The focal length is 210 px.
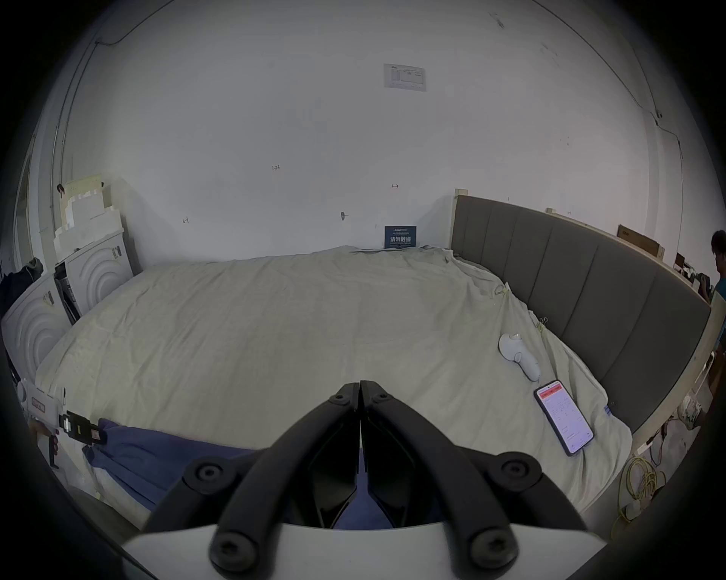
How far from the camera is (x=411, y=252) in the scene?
1036mm

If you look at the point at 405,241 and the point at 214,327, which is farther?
the point at 405,241

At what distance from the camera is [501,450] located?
231 millimetres

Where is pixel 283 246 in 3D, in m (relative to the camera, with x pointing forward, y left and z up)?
(1.118, 0.442, 0.242)

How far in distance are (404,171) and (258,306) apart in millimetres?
929

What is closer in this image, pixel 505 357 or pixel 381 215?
pixel 505 357

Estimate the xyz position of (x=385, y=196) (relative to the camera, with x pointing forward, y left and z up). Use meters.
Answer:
(1.044, -0.114, 0.488)

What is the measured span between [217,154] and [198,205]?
319 mm

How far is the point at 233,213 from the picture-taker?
1003 millimetres

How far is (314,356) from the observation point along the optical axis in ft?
1.424

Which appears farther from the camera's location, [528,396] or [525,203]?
[525,203]

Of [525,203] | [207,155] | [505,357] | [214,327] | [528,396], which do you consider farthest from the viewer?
[525,203]

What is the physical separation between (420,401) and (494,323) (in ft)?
1.007

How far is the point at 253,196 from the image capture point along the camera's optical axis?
3.202 ft

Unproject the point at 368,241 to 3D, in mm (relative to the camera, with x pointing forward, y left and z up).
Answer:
(1146, -25, 269)

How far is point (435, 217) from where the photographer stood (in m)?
1.107

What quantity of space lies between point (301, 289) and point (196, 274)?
0.647 metres

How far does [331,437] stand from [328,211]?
1109mm

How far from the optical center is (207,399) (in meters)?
0.311

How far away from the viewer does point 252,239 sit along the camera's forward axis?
1.081 meters

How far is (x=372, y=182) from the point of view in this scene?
1005mm

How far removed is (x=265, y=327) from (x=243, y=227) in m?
0.810

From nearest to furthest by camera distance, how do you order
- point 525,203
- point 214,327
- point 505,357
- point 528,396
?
1. point 528,396
2. point 505,357
3. point 214,327
4. point 525,203
